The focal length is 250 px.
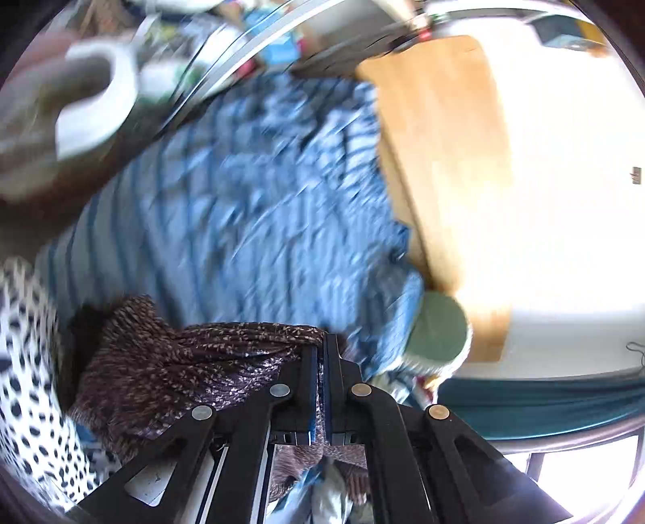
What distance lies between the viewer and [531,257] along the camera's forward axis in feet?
2.269

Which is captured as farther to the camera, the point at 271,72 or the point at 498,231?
the point at 498,231

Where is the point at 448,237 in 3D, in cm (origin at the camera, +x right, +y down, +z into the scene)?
(46.1, -13.9, 80.6)

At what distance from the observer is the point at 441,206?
2.379 feet

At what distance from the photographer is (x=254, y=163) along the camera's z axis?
379 mm

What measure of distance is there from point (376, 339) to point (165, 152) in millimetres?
682

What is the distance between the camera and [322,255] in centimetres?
54.5

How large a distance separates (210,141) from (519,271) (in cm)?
108.7

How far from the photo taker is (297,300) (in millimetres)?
485

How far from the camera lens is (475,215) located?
690mm

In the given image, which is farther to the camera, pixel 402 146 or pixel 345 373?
pixel 402 146

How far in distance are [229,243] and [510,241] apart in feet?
2.915

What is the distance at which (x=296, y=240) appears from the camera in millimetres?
476

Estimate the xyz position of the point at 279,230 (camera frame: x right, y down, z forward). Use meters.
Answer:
(-0.074, -0.082, 0.440)

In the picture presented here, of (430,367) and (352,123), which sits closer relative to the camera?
(352,123)

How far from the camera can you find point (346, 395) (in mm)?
79

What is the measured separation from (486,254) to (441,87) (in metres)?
0.619
